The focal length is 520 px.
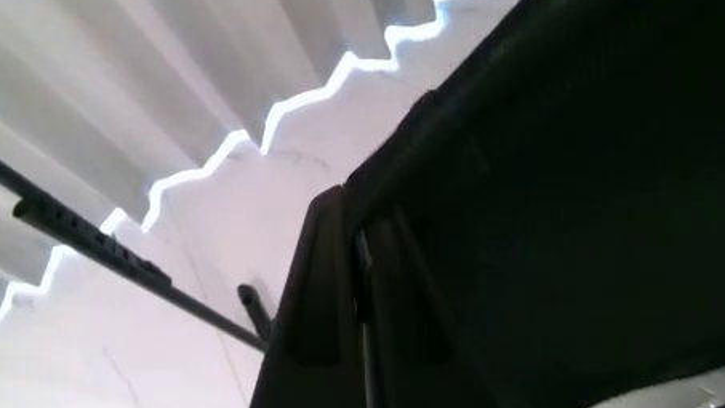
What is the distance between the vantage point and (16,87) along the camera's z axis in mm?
1035

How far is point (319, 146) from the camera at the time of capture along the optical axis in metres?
1.391

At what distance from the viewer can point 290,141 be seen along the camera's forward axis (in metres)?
1.417

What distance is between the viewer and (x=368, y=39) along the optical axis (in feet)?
4.602

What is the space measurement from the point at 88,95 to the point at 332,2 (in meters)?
0.634

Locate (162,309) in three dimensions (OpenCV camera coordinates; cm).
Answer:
(-50.7, 26.9, 126.5)

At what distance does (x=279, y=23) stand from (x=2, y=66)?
62.0 cm

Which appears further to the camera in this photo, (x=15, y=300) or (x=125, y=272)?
(x=15, y=300)

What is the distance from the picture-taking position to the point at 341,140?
1.380 metres

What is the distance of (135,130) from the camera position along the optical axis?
128.5 cm

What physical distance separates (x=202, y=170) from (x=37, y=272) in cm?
55.9

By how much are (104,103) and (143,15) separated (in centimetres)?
24.2

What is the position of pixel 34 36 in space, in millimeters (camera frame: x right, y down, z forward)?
(-664, -343, 986)

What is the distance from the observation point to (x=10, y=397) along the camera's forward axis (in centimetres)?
124.4

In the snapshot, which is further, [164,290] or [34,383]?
[34,383]

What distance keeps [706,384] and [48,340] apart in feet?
4.670

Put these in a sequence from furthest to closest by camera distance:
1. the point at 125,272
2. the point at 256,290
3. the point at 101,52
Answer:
the point at 256,290 > the point at 101,52 > the point at 125,272

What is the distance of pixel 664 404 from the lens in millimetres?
745

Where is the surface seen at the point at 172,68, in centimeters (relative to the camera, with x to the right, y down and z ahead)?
(-46.0, -32.9, 121.6)

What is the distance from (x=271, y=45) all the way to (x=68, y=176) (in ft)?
2.016

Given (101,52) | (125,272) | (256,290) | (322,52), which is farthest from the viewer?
(322,52)

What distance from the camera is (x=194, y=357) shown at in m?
1.187
